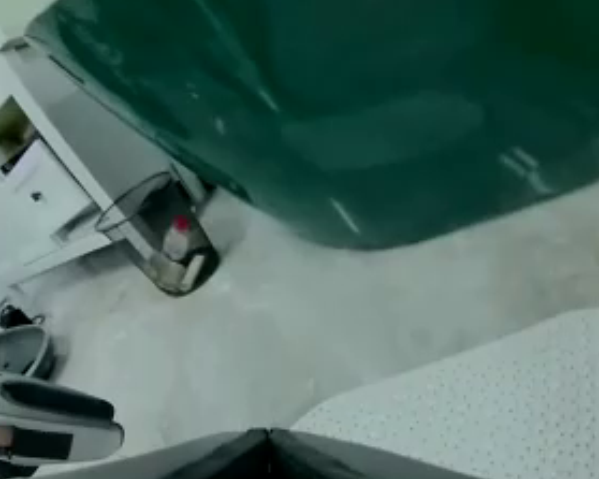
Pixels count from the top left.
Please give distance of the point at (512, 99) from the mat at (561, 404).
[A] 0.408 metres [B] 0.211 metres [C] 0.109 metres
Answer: A
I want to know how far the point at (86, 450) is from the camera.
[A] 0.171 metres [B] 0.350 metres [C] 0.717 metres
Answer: A
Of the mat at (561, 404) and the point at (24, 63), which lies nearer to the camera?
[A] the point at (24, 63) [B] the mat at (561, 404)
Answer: B
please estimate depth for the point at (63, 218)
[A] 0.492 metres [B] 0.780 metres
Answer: B
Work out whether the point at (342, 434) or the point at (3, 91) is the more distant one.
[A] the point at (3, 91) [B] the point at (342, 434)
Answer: A
